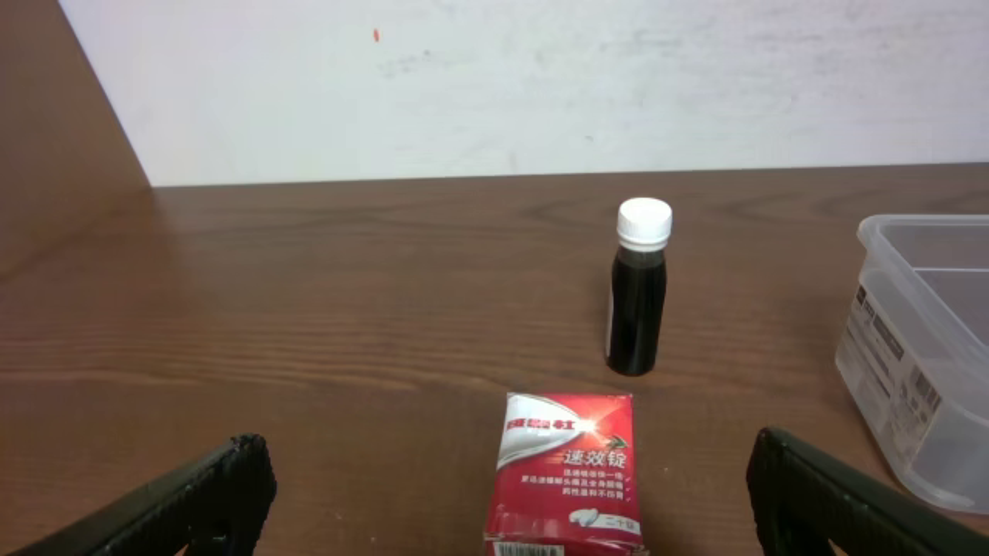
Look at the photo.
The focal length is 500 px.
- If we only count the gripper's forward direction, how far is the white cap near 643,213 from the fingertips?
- 19.1 cm
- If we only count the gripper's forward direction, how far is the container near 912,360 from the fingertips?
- 12.0 cm
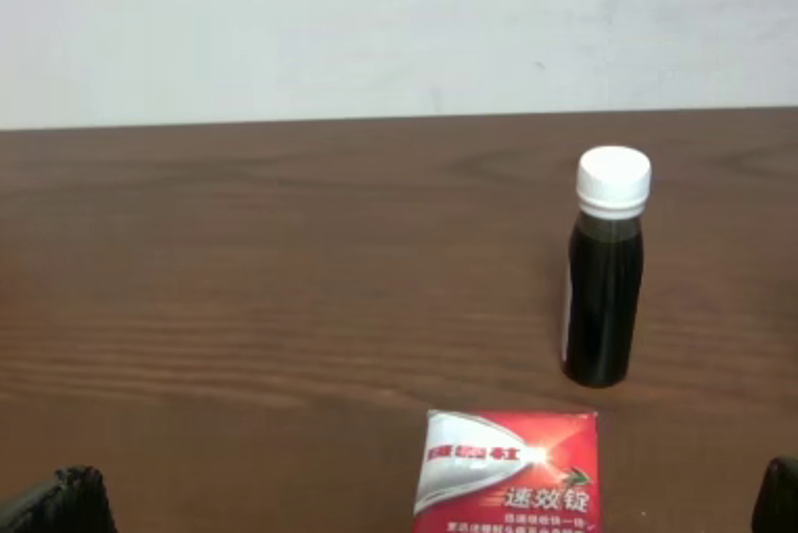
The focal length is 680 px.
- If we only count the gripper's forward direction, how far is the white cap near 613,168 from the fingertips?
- 19.1 cm
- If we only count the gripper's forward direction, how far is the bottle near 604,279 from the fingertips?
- 19.2 cm
